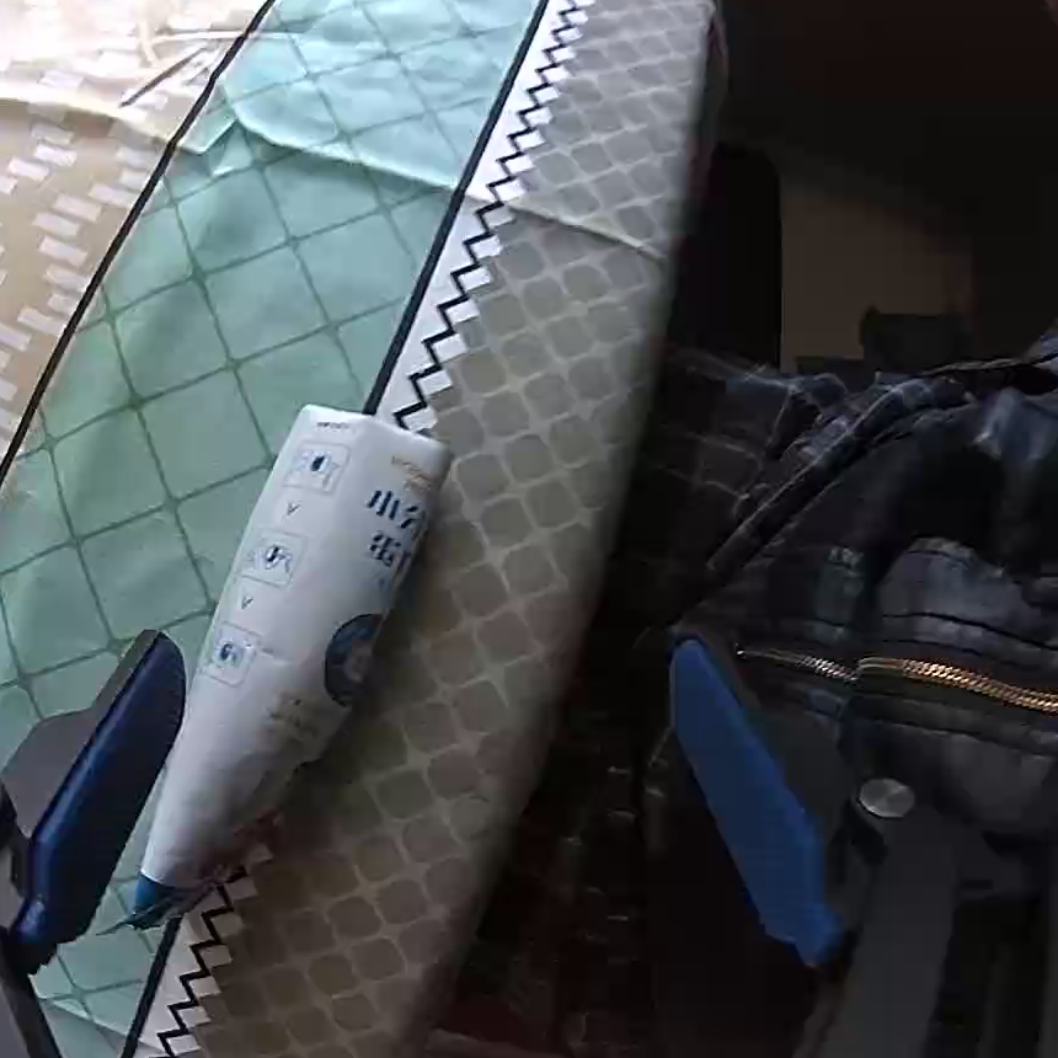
> Not the length, the width: how wide is the white tube seen at (295, 616) in centimetres? Number only.
3.2
> So how far away from us is the white tube seen at (295, 616) in this picture in centimetres? Number only.
14.4
